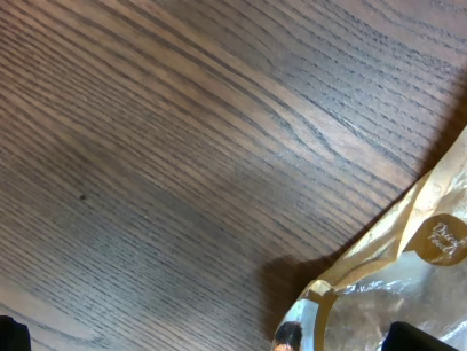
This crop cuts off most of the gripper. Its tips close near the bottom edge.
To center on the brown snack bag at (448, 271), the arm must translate right.
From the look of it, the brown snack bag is 6.3 inches from the camera.
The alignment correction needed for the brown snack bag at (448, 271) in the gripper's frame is 4.2 inches to the right and 0.9 inches down.
